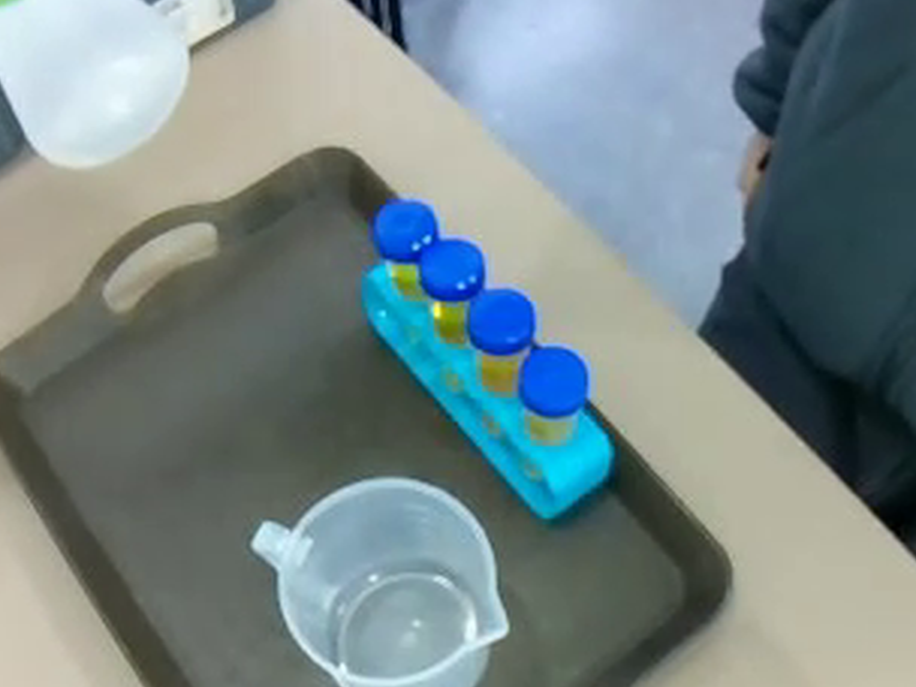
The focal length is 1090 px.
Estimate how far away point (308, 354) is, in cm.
64.9
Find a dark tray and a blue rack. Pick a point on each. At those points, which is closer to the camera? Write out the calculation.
Dark tray: pixel (164, 423), depth: about 63.5 cm
Blue rack: pixel (552, 477), depth: about 55.7 cm
Depths: 55.7 < 63.5
Closer: blue rack
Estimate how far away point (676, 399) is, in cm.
63.4
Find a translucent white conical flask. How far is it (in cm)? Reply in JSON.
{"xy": [91, 67], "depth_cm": 41.7}
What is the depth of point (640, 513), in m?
0.599
